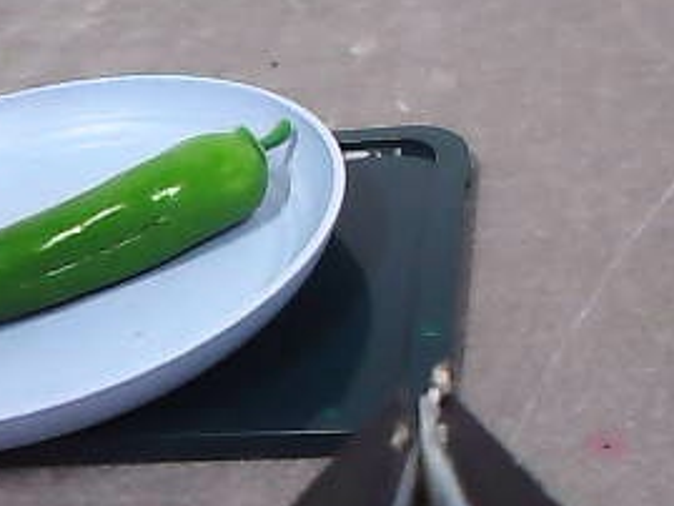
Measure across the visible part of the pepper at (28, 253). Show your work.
Real span ≈ 2.8 cm
Opposite edges: (16, 220), (49, 307)
Apparent span = √((49 − 16)² + (307 − 220)²) = 93 px
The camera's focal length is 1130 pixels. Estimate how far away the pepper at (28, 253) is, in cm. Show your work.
Depth = focal length × real span ÷ apparent span = 1130 × 2.8 ÷ 93 = 34.0 cm
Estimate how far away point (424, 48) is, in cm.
50.0
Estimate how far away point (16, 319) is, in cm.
35.2
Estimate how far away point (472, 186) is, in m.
0.401
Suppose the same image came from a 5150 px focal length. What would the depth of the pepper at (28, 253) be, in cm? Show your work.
Depth = focal length × real span ÷ apparent span = 5150 × 2.8 ÷ 93 = 155.1 cm
